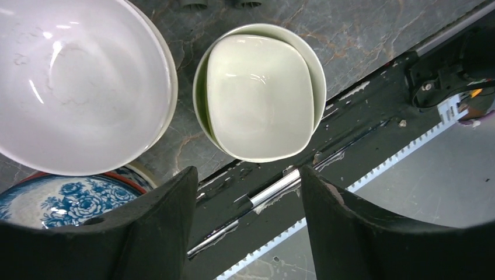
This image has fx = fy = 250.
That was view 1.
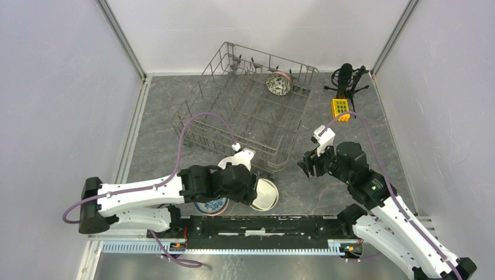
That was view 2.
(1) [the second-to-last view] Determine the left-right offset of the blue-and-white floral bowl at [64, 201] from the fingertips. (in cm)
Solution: left: 14.9 centimetres
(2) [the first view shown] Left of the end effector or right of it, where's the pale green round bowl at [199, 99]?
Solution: left
